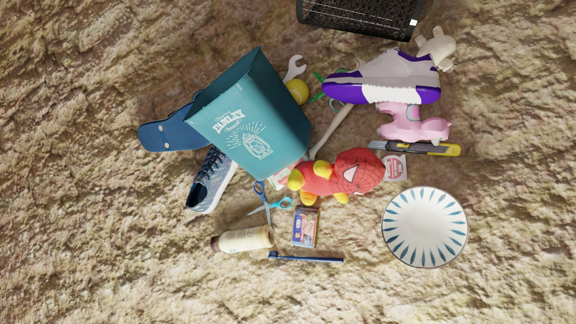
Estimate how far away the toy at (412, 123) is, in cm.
91.3
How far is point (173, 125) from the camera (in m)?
1.056
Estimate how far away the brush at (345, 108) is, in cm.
95.9
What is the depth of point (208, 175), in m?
1.009
